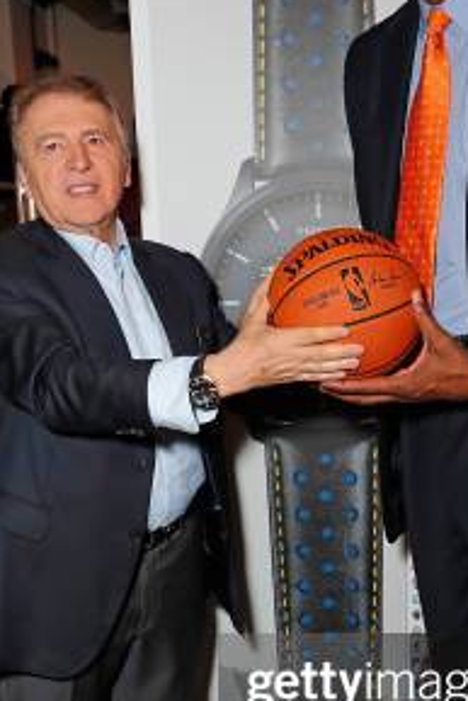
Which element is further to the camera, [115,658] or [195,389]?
[115,658]

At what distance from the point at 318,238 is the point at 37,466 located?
648mm

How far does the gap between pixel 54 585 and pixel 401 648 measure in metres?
1.03

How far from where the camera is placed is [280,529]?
2539mm

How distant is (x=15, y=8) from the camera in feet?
35.6

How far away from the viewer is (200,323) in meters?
2.12

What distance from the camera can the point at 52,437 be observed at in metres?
1.91

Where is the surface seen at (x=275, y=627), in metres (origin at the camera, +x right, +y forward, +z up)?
(0.10, 2.58, -0.67)

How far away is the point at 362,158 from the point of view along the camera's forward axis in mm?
2048

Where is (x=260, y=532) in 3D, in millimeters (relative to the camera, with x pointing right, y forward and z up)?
(63, 2560, -434)

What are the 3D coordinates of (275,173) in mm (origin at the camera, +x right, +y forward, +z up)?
(94, 2435, 386)

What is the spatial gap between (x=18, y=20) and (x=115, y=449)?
31.9 ft

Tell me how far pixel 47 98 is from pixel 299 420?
935 millimetres

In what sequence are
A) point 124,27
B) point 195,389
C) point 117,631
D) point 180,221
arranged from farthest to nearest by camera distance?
point 124,27
point 180,221
point 117,631
point 195,389

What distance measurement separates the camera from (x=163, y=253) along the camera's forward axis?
2.17 metres

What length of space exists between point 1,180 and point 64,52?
4209mm

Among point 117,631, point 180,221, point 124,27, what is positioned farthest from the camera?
point 124,27

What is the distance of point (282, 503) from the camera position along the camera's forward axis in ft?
8.31

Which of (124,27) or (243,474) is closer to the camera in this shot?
(243,474)

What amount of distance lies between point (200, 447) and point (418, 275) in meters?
0.55

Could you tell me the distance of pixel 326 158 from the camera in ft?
8.01

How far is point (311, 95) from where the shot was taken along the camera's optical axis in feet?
7.97

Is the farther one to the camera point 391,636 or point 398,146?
point 391,636
